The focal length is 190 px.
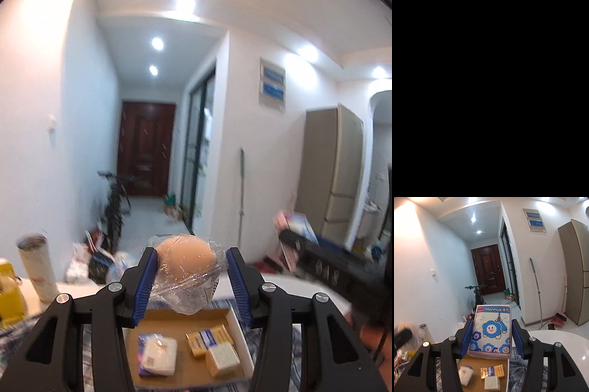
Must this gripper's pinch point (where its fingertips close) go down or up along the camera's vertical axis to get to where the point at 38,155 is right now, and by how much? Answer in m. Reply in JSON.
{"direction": "up", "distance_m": 0.299}

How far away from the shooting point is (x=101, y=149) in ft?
7.961

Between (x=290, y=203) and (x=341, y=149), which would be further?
(x=290, y=203)

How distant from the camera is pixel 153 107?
3715 millimetres

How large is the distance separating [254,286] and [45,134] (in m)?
1.299

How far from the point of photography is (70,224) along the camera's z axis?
4.547 ft

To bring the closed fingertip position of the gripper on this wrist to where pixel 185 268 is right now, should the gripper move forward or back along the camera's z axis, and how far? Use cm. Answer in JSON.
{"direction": "back", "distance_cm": 2.0}

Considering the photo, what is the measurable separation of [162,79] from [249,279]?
3682 millimetres

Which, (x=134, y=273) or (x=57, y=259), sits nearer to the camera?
(x=134, y=273)

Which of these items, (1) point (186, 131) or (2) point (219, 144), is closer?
(2) point (219, 144)

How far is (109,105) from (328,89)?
3.171m

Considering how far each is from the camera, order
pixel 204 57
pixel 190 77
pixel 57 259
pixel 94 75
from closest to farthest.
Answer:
pixel 57 259 → pixel 94 75 → pixel 204 57 → pixel 190 77

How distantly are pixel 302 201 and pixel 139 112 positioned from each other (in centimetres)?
358.8

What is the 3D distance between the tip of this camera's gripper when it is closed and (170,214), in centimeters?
299.6

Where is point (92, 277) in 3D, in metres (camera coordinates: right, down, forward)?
(-0.788, 0.621, 1.161)

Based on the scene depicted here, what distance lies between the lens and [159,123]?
3.835 m

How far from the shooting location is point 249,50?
51.56 inches

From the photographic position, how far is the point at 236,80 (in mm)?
1369

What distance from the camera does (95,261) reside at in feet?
4.099

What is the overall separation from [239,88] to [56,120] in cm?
147.5

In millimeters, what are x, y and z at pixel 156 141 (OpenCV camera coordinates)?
(-877, -1209, 3921)

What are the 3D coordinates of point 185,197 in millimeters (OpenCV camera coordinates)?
(-158, 31, 2991)

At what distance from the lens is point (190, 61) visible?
2130 millimetres

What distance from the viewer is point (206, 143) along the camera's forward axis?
96.15 inches

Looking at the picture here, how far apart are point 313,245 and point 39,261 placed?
484mm

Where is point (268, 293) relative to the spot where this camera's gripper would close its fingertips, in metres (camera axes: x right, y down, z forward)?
(0.035, 0.001, -0.063)

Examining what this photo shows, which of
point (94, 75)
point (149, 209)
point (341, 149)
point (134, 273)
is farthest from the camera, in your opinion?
point (149, 209)
